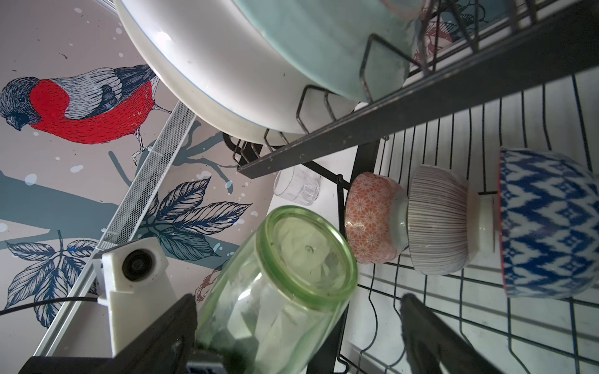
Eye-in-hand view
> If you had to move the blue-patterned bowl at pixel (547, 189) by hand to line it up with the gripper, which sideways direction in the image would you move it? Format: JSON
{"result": "left"}
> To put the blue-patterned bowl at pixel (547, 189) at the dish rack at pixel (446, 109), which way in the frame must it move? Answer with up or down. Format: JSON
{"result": "up"}
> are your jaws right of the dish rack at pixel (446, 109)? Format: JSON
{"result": false}
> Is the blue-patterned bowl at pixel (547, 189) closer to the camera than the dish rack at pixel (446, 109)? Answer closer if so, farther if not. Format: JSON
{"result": "farther"}
